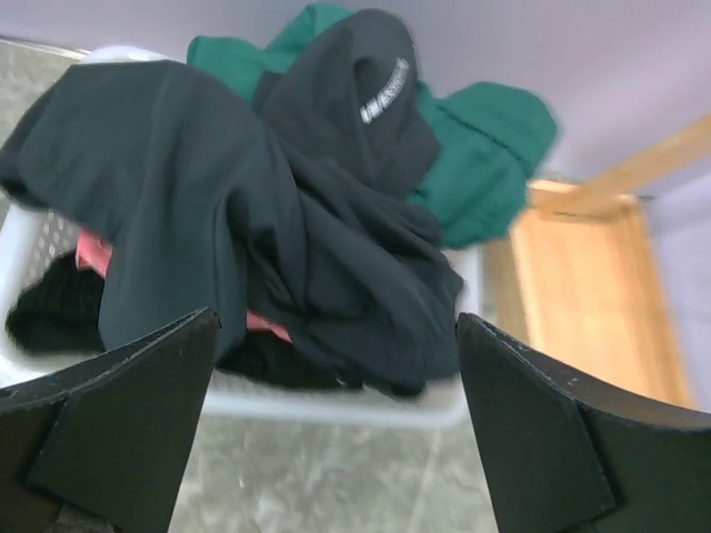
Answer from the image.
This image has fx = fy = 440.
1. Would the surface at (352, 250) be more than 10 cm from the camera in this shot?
Yes
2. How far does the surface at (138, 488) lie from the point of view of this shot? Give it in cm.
9.5 cm
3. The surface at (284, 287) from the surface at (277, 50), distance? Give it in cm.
22.8 cm
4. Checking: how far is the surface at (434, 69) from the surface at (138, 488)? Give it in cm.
46.5 cm
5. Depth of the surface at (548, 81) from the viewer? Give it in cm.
47.5 cm
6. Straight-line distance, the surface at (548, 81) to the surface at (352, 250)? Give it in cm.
35.4 cm
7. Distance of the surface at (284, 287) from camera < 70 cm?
Yes
